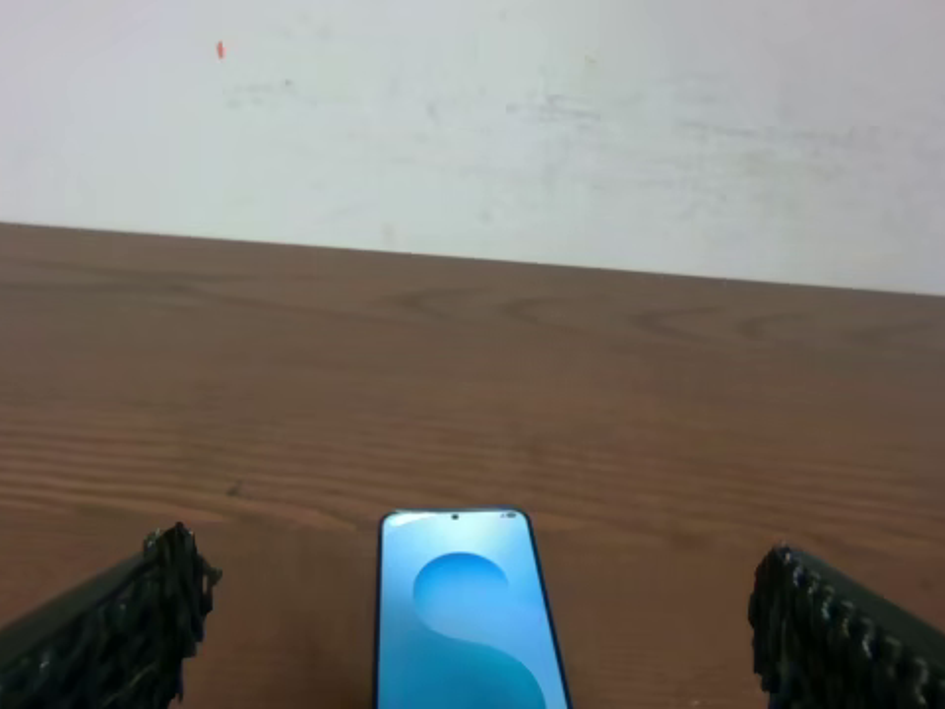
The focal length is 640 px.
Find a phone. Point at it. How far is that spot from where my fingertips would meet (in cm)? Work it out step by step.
Where the fingertips would meet: pixel (473, 581), depth ≈ 9.5 cm
Phone: pixel (467, 656), depth ≈ 25.4 cm
Forward = object depth − fingertip depth = 25.4 − 9.5 = 15.9 cm
Right of the fingertips ≈ -0.4 cm
Down from the fingertips ≈ 8.6 cm
Total distance = √(forward² + right² + down²) = √(15.9² + (-0.4)² + 8.6²) = 18.1 cm
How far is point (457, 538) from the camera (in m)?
0.31
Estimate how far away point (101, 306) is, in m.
0.48
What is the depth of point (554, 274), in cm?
59.7
